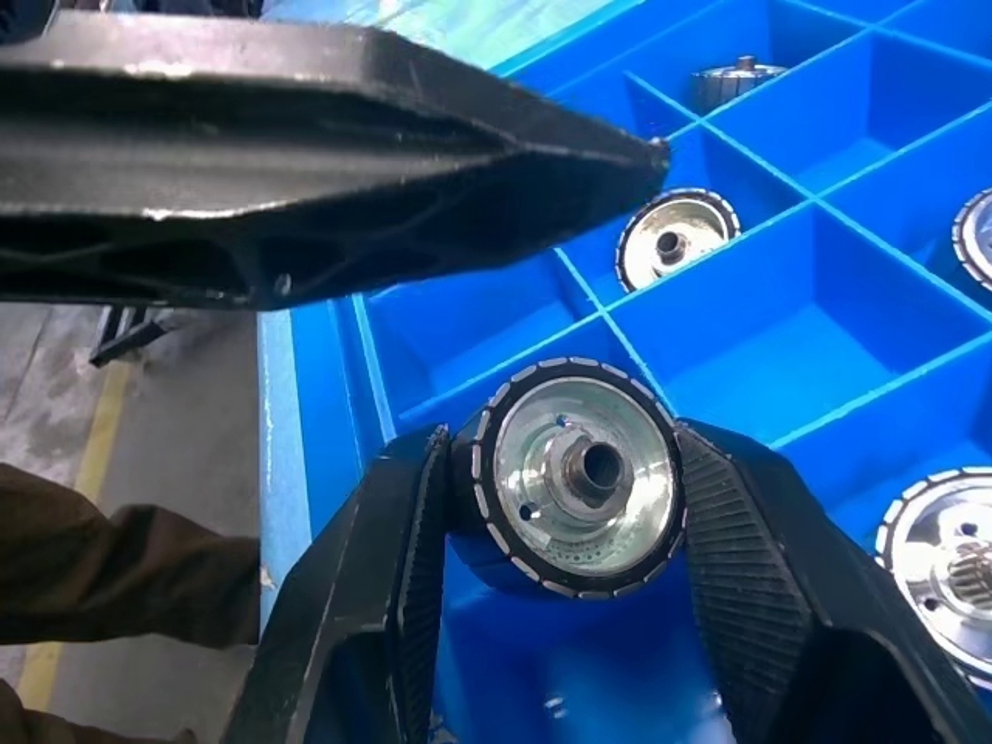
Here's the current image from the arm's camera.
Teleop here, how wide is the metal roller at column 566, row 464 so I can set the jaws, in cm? About 3.4 cm, judging by the image.
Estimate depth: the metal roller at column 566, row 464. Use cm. Somewhere near 9.2 cm.
